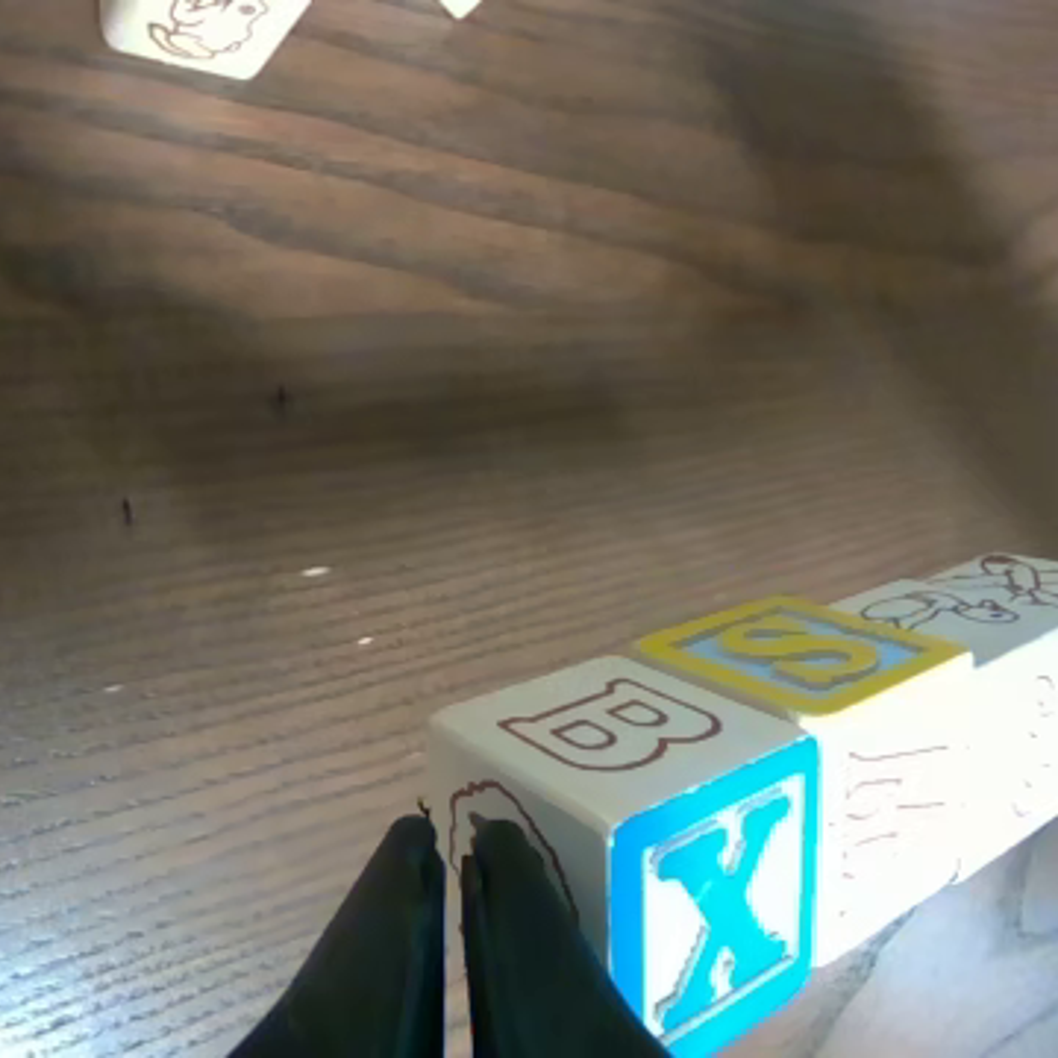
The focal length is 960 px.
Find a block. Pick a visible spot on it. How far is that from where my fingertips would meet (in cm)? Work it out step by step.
Where the fingertips would meet: pixel (450, 868), depth: about 9.5 cm
Block: pixel (650, 780), depth: about 8.8 cm
Ahead = object depth - fingertip depth = 8.8 - 9.5 = -0.7 cm
Right of the fingertips: about 1.9 cm
Down from the fingertips: about -1.1 cm
Total distance = sqrt(ahead^2 + right^2 + down^2) = sqrt((-0.7)^2 + 1.9^2 + (-1.1)^2) = 2.3 cm
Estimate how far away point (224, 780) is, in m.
0.177
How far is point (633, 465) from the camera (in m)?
0.241
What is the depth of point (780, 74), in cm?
29.0
